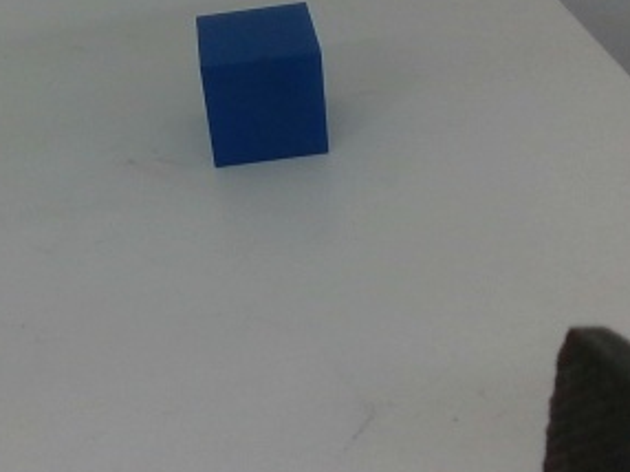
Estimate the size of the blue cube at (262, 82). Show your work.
Real span ≈ 6.8 cm
Endpoints: (253, 9), (273, 157)
Span in the image = √((273 − 253)² + (157 − 9)²) = 149 px
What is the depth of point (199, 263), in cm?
38.5
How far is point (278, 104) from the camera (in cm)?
42.1
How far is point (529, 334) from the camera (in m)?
0.330
